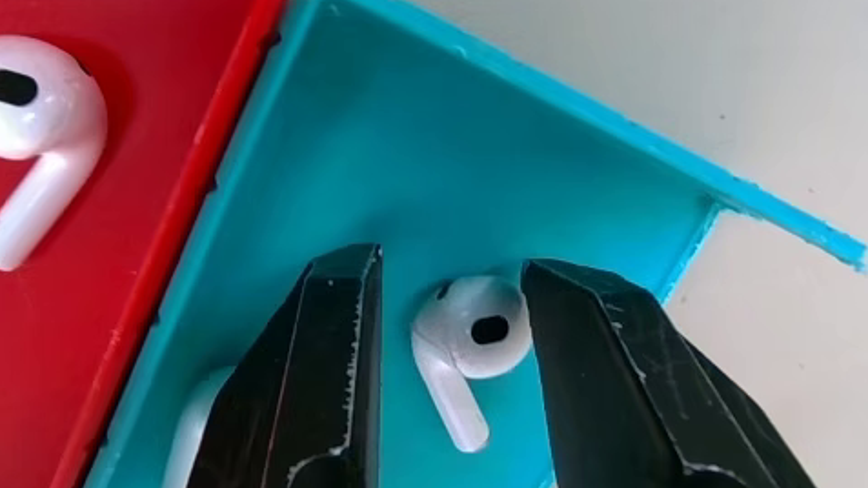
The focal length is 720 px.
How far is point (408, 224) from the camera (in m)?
0.106
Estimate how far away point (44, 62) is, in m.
0.084
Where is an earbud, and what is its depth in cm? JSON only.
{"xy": [22, 99], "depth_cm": 8.3}
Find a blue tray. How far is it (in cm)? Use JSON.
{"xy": [390, 130], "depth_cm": 10.1}
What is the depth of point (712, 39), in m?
0.107
